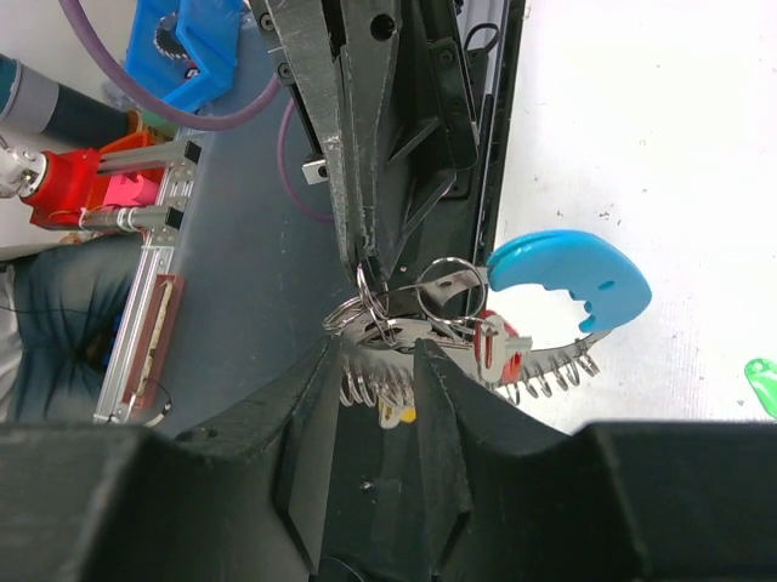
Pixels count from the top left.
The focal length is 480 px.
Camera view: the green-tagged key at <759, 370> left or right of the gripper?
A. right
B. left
A.
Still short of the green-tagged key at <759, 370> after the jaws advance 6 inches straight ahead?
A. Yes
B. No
B.
